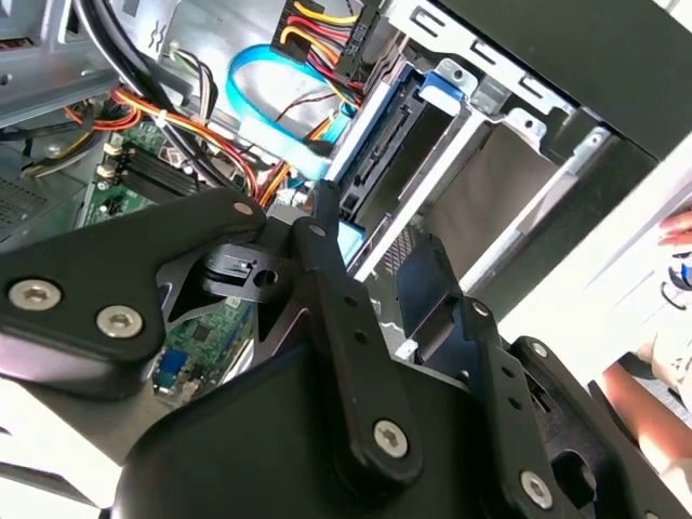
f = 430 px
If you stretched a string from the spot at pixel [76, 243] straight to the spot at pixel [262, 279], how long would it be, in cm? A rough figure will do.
It comes to 5 cm.
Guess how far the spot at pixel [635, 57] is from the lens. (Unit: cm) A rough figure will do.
Maybe 14 cm.
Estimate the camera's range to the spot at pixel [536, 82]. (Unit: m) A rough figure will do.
Looks like 0.15 m.
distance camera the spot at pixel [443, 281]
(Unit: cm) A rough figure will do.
Looks like 13 cm.
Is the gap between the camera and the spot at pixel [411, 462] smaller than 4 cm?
nope
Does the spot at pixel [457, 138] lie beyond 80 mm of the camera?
yep
